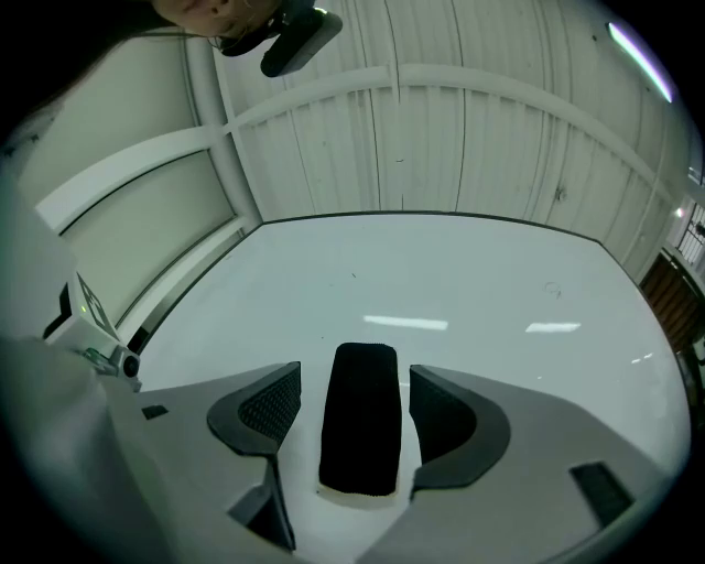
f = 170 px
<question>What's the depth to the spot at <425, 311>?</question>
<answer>18.3 centimeters.</answer>
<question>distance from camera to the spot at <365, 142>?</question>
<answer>105.6 centimeters.</answer>
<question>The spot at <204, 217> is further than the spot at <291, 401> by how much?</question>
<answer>101.8 centimeters.</answer>
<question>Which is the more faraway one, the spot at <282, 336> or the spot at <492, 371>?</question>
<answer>The spot at <282, 336>.</answer>
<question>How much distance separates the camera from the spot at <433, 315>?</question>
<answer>17.7 centimeters.</answer>
